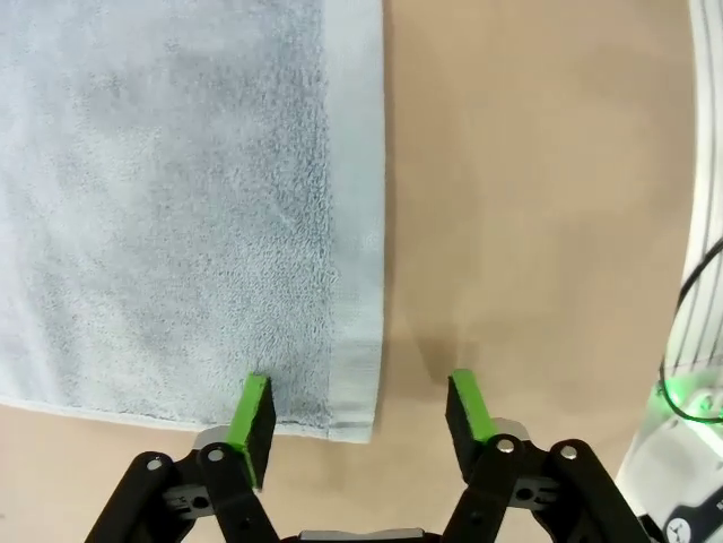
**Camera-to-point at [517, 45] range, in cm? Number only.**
11.4

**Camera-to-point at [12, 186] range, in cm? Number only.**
12.6

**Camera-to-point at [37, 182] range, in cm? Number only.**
12.7

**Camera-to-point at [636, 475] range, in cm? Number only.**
33.9

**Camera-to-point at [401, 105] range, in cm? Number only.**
12.2

